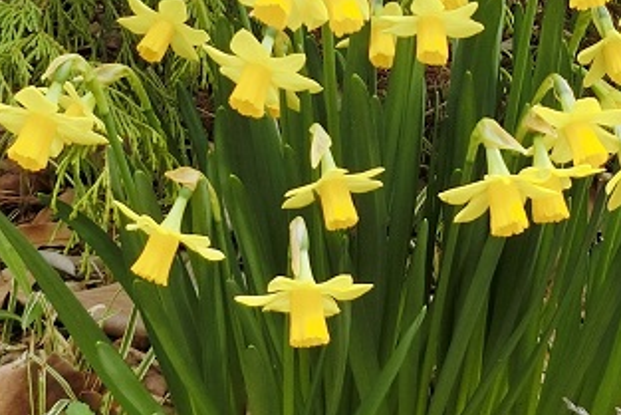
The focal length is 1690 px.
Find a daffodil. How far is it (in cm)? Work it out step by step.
Pixel: (306, 294)
Edges: (292, 221), (318, 344)
Span in the image = √((318 - 292)² + (344 - 221)²) = 126 px
Real span ≈ 5.2 cm
Distance from the camera = focal length · real span / span in the image = 1690 · 5.2 / 126 = 69.7 cm
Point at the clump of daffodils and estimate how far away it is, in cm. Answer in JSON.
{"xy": [437, 28], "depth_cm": 74.8}
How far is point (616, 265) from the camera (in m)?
0.80
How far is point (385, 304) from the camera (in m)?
0.81
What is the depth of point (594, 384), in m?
0.83
